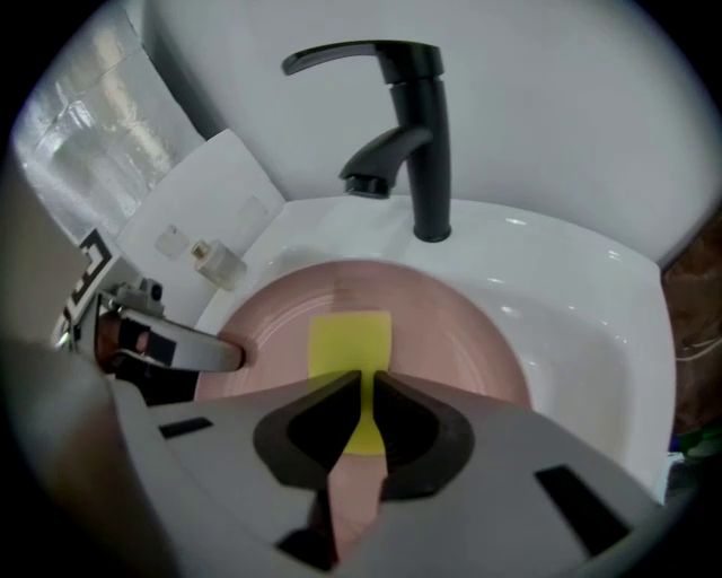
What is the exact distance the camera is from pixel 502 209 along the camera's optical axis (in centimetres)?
17.1

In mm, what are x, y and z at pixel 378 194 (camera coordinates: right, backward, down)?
(7, -79, -47)

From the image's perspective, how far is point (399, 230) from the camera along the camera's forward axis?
21.4 centimetres

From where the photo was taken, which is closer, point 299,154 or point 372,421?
point 372,421

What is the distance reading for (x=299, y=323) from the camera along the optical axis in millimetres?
134

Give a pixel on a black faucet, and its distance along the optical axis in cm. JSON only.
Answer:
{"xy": [414, 136], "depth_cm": 8.4}

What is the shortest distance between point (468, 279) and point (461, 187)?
0.460 feet

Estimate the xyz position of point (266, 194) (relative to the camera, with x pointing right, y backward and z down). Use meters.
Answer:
(-0.235, -0.344, -0.222)

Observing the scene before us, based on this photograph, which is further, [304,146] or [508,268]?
[304,146]

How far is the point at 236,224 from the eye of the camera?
12.37 inches

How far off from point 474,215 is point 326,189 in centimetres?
28.1

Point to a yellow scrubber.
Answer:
[350, 338]

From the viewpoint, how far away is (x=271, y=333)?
0.444 feet

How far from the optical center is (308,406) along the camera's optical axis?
0.198 ft

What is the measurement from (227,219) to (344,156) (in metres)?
0.281

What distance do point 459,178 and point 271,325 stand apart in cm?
28.4

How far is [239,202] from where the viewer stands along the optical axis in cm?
30.5

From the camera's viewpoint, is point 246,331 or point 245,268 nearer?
point 246,331

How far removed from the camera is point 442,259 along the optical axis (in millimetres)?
178
